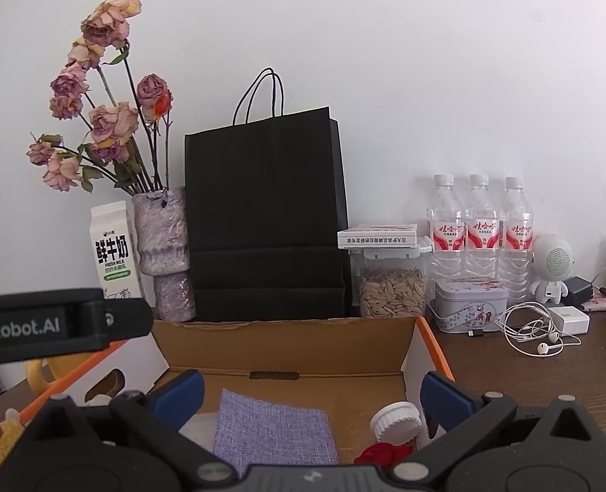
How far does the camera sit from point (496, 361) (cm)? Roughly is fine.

34

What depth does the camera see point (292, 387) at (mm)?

339

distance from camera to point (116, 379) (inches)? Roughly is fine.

12

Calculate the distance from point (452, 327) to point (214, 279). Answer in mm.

379

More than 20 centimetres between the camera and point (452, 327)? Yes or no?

Yes.

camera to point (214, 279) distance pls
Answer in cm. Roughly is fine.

54

